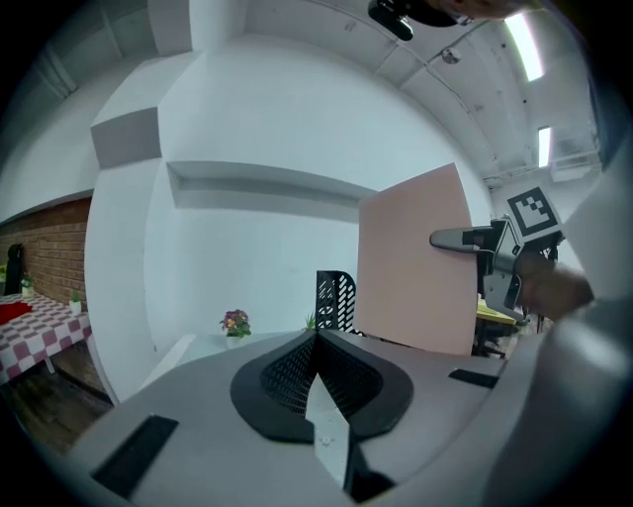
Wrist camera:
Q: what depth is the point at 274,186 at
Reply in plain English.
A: 70.7 cm, roughly.
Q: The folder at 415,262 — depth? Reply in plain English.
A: Approximately 23.7 cm.
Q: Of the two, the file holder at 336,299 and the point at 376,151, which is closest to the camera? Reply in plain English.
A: That would be the file holder at 336,299.
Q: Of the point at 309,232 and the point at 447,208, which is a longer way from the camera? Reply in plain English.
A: The point at 309,232, it's more distant.
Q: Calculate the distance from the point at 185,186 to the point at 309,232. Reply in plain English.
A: It's about 67.3 cm.
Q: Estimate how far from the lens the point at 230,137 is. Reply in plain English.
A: It's roughly 48.9 cm from the lens.
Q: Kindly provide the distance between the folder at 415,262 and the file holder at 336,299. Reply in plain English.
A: Best guess: 30.2 cm.
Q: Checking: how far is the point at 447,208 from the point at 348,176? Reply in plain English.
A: Around 58.7 cm.
